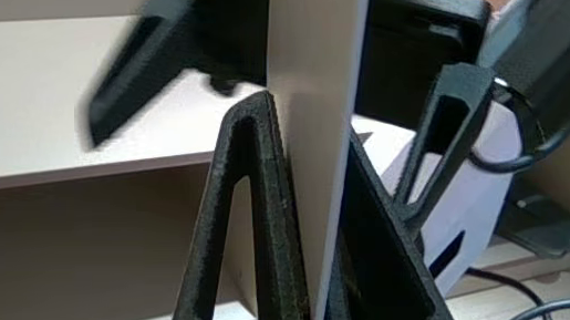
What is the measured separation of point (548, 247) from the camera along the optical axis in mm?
1469

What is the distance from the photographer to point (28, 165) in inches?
36.86

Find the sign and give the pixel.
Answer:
(332, 18)

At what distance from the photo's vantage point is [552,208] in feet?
5.126

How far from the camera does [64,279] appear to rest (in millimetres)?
1280

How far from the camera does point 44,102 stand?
3.507 ft

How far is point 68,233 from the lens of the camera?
4.544ft

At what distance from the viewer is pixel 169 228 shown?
146.0cm
